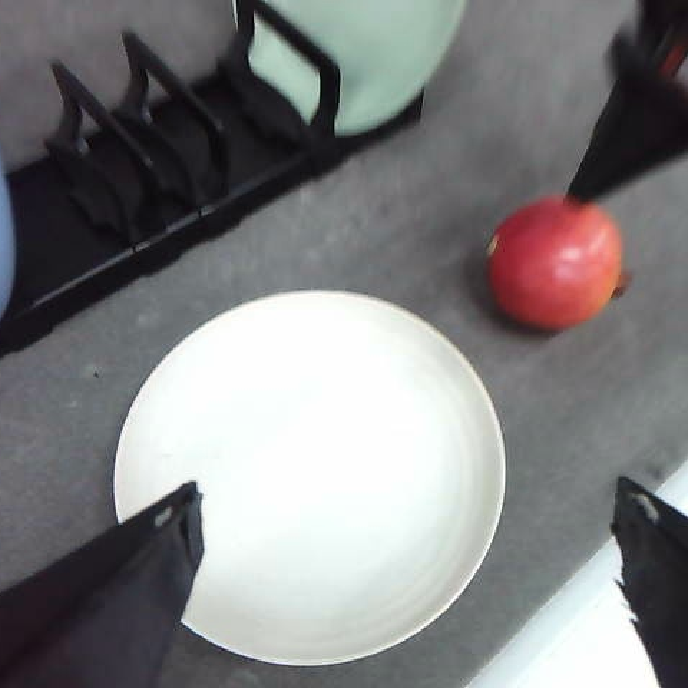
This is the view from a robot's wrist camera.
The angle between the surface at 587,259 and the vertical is 61°.
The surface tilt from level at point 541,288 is 64°.
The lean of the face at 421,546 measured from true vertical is 76°.
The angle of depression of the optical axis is 61°.
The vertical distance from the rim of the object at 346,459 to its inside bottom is 2 centimetres.
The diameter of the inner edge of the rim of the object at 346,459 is 19 centimetres.
